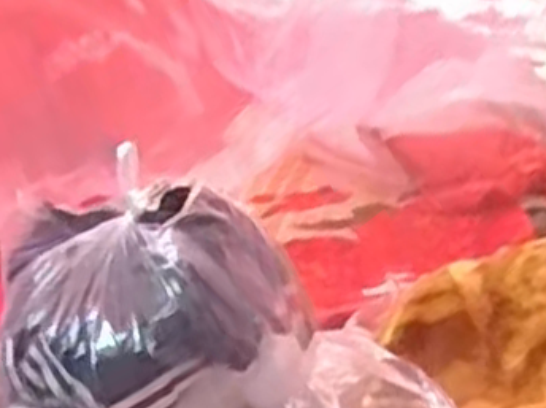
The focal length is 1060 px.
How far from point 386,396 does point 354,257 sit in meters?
0.382

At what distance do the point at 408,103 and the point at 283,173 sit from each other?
0.858 ft

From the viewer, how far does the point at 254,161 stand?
1559mm

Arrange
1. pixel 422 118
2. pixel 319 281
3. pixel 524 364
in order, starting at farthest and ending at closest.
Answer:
pixel 422 118, pixel 319 281, pixel 524 364

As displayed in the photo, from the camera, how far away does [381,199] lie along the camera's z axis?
4.470 feet

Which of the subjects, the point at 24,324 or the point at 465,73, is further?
the point at 465,73

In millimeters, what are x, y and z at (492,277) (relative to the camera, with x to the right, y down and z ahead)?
(175, 58, 844)

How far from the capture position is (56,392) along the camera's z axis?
680 millimetres

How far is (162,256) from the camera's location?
0.722m

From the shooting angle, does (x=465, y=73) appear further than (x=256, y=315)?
Yes

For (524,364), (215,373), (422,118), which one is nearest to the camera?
(215,373)

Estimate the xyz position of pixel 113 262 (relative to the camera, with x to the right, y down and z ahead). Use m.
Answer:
(-0.110, 0.041, 0.738)

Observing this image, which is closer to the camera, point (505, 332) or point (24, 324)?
point (24, 324)

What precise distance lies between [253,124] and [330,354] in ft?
3.297

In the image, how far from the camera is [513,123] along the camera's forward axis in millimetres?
1408

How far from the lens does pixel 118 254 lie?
0.745 meters

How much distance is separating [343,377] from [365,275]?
41.8 centimetres

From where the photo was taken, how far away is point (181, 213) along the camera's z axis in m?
0.747

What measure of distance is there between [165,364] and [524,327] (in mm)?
283

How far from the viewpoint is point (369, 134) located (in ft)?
4.582

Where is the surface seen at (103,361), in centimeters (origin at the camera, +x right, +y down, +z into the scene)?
(-10.8, 10.1, 68.0)

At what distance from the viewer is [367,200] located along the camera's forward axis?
4.472 feet

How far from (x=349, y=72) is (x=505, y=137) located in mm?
253
